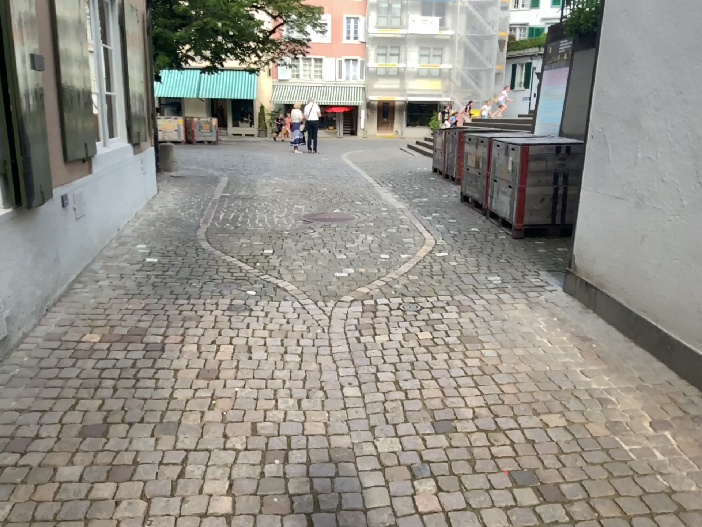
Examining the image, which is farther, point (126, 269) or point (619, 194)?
point (126, 269)

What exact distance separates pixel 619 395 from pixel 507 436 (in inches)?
28.6

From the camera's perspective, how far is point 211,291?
421 cm

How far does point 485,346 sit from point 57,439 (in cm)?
225

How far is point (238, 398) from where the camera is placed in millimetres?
2795

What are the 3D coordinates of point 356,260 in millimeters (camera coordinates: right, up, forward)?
(97, 26, 4977)

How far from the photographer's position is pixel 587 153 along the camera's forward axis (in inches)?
154

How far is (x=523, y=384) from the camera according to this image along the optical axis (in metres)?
2.95

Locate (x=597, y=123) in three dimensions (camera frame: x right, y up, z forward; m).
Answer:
(1.64, 0.91, 3.77)

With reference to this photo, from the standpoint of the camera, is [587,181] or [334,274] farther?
[334,274]

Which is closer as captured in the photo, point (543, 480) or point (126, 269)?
point (543, 480)

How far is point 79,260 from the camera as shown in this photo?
4270mm

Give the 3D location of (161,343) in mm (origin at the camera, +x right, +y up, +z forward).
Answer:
(-1051, -454, 3328)

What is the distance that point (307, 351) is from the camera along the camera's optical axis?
3.33 m

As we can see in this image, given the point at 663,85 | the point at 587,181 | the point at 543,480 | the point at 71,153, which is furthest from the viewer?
the point at 71,153

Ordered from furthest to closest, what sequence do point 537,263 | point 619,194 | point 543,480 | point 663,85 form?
point 537,263 > point 619,194 > point 663,85 > point 543,480

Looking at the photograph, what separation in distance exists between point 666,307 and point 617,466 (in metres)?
1.17

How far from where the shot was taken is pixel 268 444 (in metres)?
2.44

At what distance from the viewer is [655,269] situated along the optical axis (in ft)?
10.5

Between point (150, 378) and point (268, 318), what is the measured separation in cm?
102

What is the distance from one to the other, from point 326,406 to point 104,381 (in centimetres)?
111

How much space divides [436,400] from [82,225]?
2994 mm

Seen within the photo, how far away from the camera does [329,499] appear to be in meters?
2.13
